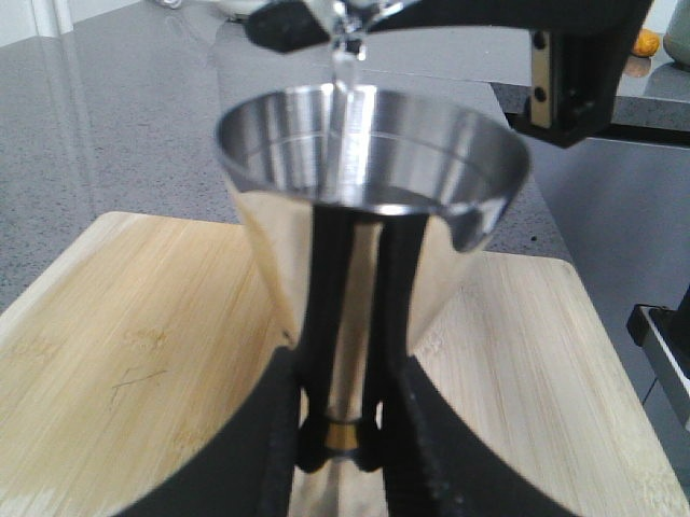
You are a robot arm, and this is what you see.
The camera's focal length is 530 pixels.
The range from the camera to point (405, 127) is 0.100 metres.
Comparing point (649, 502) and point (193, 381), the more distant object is point (193, 381).
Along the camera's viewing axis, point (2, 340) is 0.227 metres out.
